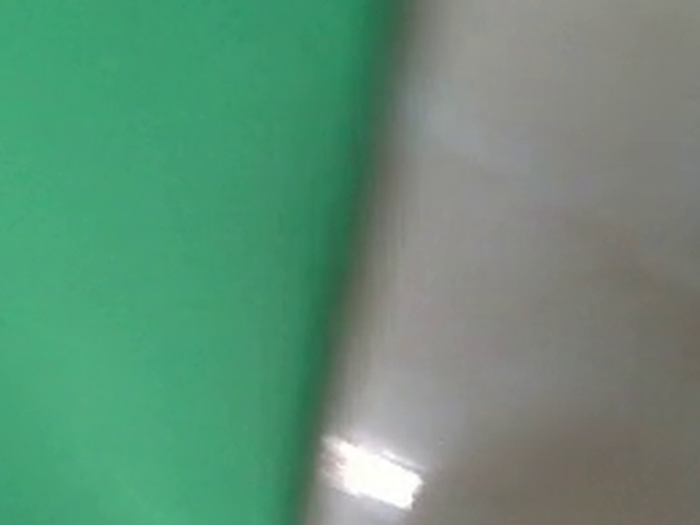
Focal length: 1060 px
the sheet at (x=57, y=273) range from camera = 11.5 centimeters.
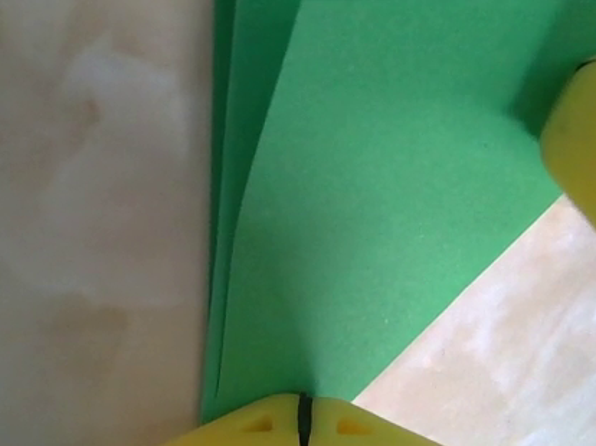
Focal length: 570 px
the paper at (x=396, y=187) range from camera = 8.0 centimeters.
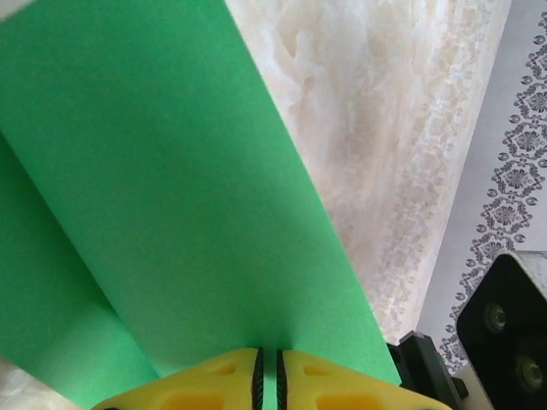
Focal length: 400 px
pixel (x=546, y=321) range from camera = 10.5 centimeters.
